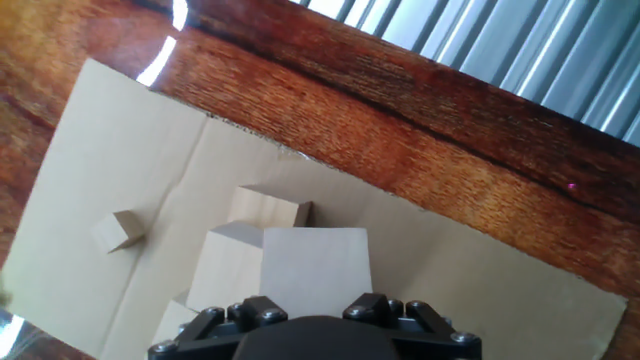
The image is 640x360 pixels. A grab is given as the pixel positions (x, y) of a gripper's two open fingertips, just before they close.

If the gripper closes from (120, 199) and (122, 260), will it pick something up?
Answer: Yes

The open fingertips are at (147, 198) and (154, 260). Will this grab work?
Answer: No

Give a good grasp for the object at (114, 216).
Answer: [[103, 263], [146, 197]]

